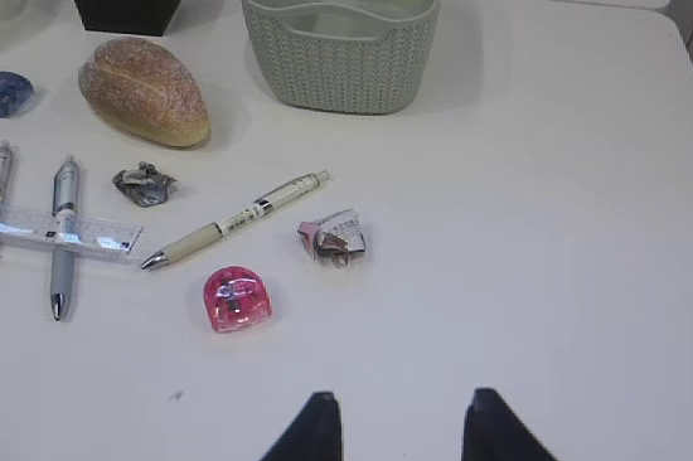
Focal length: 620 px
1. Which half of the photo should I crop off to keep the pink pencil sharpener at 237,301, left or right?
right
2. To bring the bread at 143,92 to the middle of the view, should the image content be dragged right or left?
right
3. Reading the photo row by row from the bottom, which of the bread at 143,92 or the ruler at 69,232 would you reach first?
the ruler
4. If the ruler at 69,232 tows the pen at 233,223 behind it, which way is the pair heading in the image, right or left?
left
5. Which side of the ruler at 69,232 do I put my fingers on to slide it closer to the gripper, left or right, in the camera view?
left
